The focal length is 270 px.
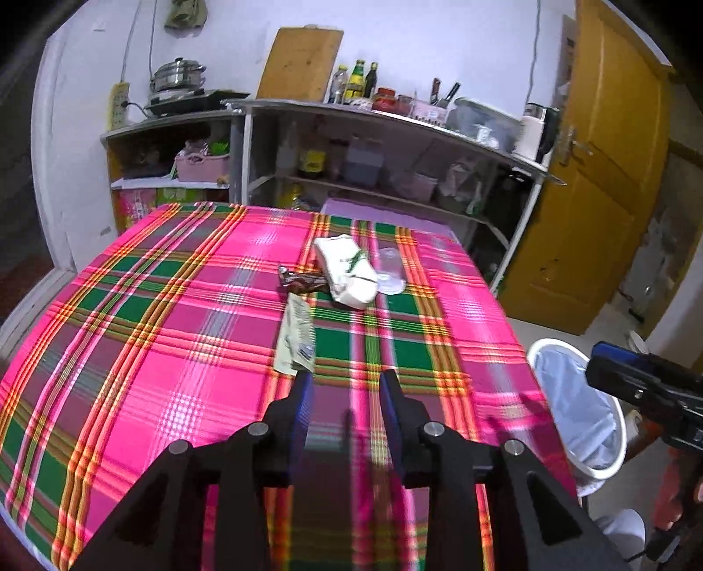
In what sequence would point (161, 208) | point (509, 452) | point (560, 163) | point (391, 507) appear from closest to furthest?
point (509, 452) < point (391, 507) < point (161, 208) < point (560, 163)

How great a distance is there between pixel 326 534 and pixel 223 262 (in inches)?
11.75

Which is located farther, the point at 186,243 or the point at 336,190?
the point at 336,190

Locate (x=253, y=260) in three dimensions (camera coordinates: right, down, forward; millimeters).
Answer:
(-116, -57, 313)

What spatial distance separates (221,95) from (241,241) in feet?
2.536

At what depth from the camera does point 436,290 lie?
32.9cm

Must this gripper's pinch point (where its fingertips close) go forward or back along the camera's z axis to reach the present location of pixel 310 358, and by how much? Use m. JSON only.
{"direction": "forward", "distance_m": 0.080}

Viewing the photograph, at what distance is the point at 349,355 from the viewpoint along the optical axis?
8.99 inches

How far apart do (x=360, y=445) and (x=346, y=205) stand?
1.007 metres

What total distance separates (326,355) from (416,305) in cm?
12.8

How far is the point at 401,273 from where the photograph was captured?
13.64 inches

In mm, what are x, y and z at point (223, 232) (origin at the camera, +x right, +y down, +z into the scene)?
(-185, -110, 359)

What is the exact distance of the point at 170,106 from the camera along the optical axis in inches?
24.08

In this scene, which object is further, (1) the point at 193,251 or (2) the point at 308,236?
(2) the point at 308,236

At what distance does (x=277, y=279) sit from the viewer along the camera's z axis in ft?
0.959

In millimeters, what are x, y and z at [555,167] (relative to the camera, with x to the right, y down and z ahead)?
(822, -556, 728)

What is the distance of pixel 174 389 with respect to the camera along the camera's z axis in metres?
0.167

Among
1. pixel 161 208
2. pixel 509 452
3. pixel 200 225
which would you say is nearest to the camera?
pixel 509 452

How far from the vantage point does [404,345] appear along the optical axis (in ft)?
0.812

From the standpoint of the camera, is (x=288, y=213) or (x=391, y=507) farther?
(x=288, y=213)

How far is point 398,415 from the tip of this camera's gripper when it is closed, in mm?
46

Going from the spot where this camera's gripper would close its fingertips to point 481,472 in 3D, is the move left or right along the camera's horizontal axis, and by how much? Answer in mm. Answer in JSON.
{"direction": "right", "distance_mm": 40}

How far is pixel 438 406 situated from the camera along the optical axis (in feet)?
0.657

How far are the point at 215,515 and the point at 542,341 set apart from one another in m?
0.438

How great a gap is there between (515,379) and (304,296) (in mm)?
238

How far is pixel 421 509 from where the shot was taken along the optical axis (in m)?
0.134

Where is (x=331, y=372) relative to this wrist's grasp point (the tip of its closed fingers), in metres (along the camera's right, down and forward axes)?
(-0.014, 0.017, 0.081)
